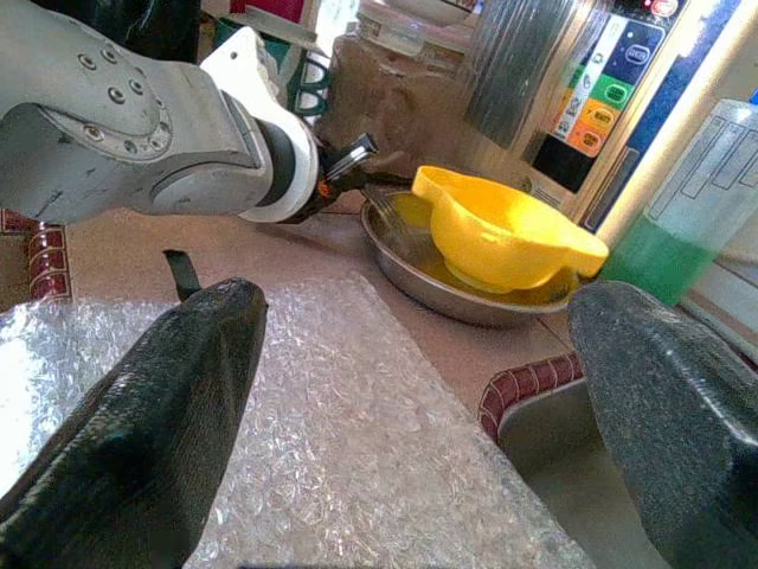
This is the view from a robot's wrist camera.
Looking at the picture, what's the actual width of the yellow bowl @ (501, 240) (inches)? 4.6
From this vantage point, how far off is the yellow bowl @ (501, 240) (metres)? 0.300
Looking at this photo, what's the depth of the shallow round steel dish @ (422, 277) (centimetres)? 28.2
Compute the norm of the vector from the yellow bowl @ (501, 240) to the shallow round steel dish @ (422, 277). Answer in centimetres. 6.0
